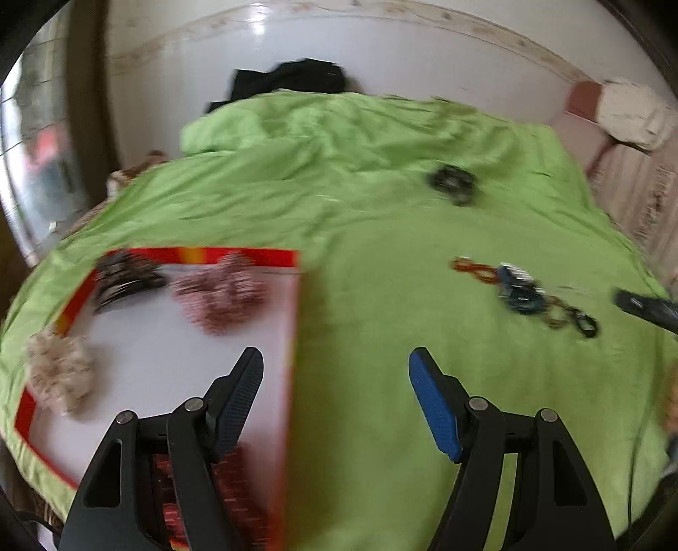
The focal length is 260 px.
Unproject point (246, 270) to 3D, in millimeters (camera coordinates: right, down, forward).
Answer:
(-87, -13, 241)

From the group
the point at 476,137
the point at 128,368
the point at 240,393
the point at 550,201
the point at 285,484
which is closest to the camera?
the point at 240,393

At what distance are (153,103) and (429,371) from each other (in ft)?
4.04

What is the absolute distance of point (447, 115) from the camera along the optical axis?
0.49 meters

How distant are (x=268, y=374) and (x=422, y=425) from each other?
118mm

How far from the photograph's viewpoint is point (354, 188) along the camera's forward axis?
452 mm

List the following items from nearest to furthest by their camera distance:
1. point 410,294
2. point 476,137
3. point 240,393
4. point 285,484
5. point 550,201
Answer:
1. point 240,393
2. point 285,484
3. point 410,294
4. point 550,201
5. point 476,137

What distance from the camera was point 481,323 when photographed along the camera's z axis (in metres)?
0.23

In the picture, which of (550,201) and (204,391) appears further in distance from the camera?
(550,201)

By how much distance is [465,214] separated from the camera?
1.346 ft

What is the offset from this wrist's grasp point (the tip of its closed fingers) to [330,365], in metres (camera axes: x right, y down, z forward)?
(-0.005, 0.030, 0.066)

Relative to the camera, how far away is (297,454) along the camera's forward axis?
0.14 metres

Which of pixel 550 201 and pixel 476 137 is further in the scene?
pixel 476 137

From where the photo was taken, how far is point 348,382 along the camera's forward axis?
186 mm

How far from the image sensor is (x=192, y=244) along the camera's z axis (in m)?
0.31

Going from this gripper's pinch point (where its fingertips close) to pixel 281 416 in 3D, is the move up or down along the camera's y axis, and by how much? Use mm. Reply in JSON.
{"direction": "down", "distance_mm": 56}

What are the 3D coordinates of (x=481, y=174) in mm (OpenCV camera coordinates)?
(331, -251, 497)

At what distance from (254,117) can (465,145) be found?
1.638 feet

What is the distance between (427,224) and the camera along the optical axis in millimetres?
374

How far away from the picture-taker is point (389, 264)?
0.971 feet

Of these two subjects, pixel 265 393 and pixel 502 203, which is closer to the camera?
pixel 265 393

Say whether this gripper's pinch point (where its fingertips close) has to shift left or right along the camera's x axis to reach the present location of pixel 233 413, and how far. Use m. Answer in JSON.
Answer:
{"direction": "left", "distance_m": 0.035}

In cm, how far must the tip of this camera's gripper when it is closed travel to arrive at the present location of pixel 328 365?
7.2

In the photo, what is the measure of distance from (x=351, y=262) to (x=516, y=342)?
20.3 centimetres

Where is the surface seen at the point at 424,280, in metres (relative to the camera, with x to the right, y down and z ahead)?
(0.097, -0.003, 0.279)

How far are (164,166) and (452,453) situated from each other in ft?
2.24

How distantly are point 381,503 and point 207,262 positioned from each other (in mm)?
278
